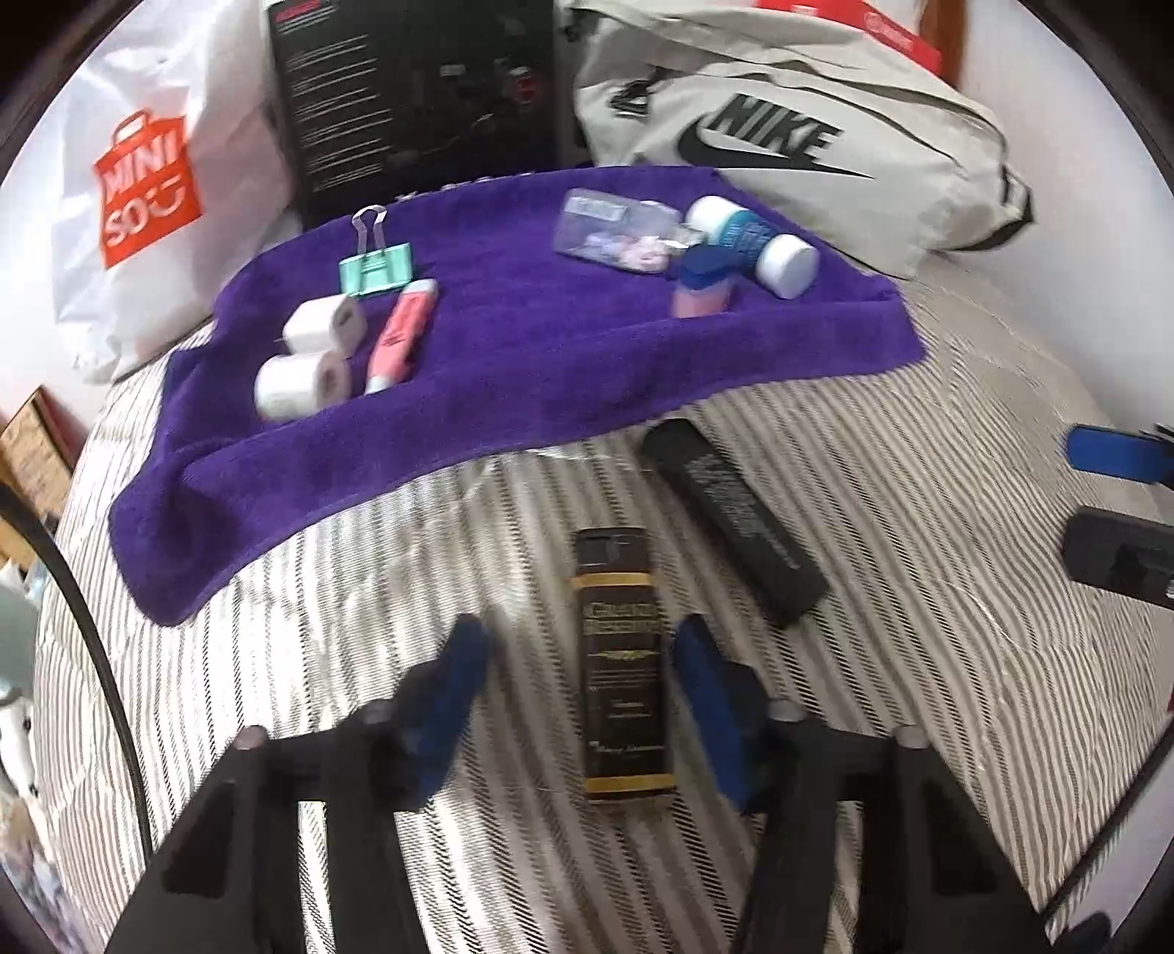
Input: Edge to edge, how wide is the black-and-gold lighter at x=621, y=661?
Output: Approx. 22 mm
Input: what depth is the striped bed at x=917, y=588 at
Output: Approx. 126 mm
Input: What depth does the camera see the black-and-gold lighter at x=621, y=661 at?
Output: Approx. 111 mm
